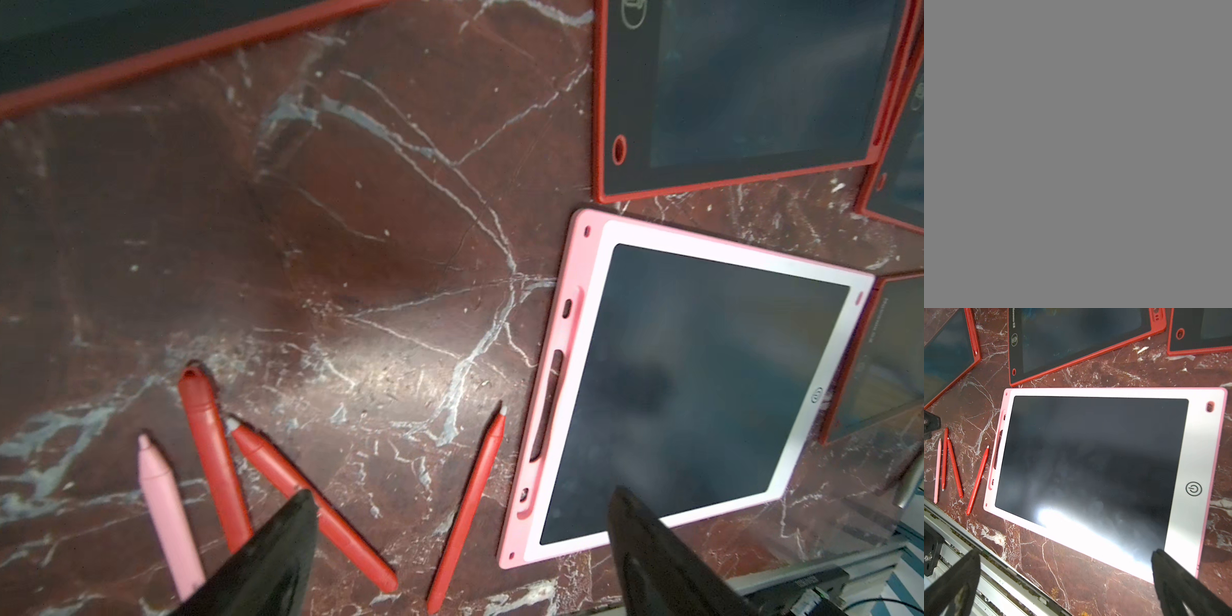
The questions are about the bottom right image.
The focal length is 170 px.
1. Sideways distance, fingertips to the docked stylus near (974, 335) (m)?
0.176m left
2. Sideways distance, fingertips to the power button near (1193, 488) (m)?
0.124m right
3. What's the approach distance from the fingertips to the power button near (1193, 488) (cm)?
7.6cm
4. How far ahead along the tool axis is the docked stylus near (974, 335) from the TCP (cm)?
33.1cm
